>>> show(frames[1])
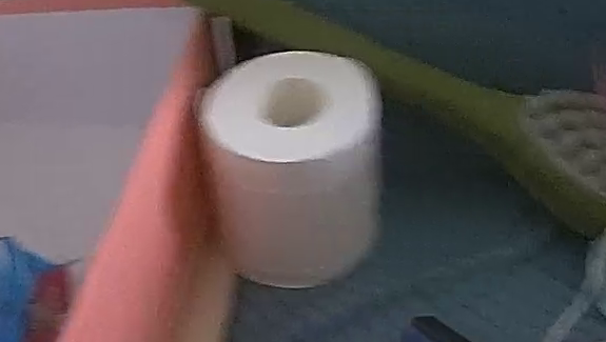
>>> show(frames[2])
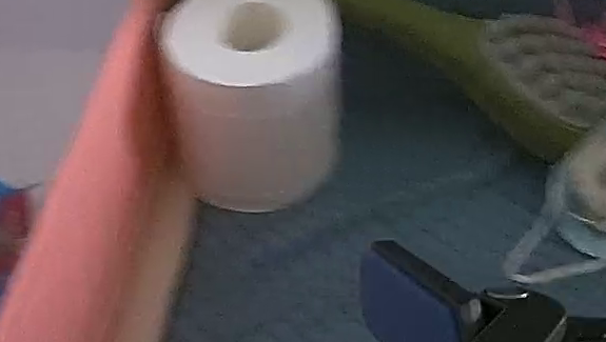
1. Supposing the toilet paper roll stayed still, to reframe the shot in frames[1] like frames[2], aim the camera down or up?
down
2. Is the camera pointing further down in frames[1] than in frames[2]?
no
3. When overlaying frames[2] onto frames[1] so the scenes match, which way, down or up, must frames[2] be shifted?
down
